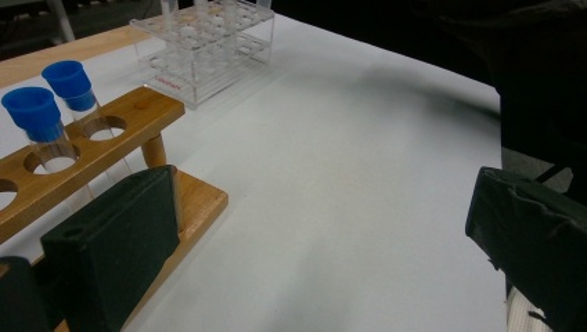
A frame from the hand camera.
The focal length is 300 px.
**Pixel (234, 168) is how far from pixel (169, 101)? Use mm.**
99

**Is pixel (61, 130) more in the foreground than pixel (460, 125)?**
yes

**which of pixel (169, 101) and pixel (234, 168) does the camera see from farther away**
pixel (234, 168)

**What's the z-distance of pixel (219, 145) from the camera? Use mm.**
296

**Checking: how far is pixel (251, 97) from my camera right now? Use mm.**
366

